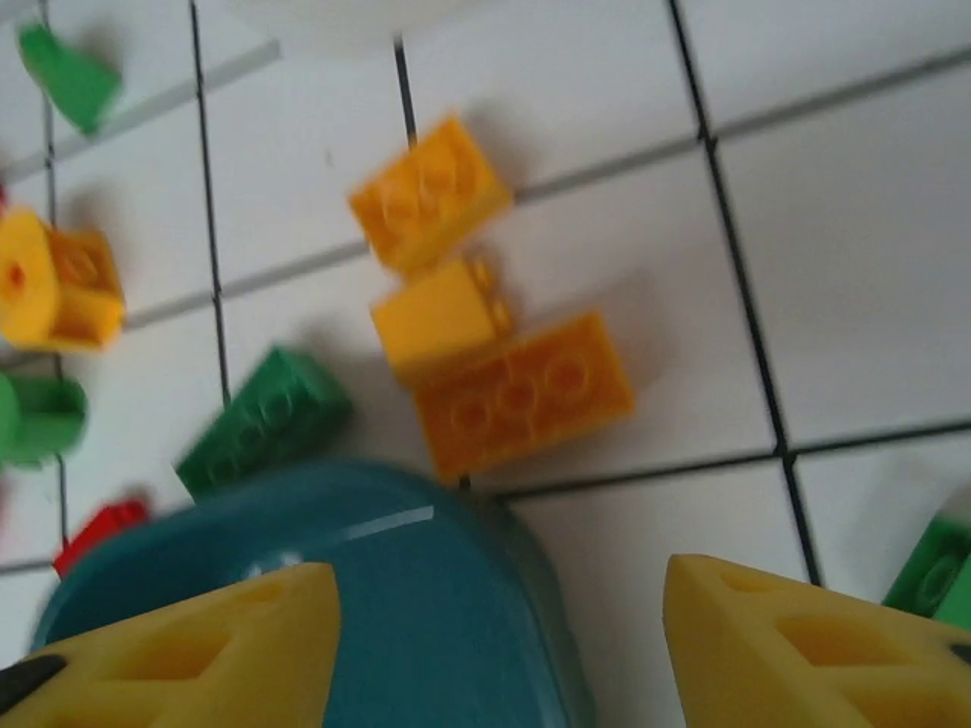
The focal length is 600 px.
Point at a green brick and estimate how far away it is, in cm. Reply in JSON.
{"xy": [292, 408], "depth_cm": 20.7}
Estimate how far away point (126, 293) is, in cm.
27.2
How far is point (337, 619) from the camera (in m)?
0.093
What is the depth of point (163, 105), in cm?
27.6
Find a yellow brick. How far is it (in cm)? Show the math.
Location: (436, 322)
Endpoints: (384, 349), (492, 290)
Span in the image = sqrt((492 - 384)^2 + (349 - 290)^2) = 123 px
Physical span ≈ 4.2 cm
Depth = focal length * physical span / span in the image = 600 * 4.2 / 123 = 20.5 cm
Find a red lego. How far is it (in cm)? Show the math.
Location: (123, 514)
Endpoints: (54, 562), (143, 501)
Span in the image = sqrt((143 - 54)^2 + (562 - 501)^2) = 108 px
Physical span ≈ 4.4 cm
Depth = focal length * physical span / span in the image = 600 * 4.4 / 108 = 24.4 cm
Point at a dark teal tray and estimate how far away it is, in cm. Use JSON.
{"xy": [457, 637], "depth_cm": 19.9}
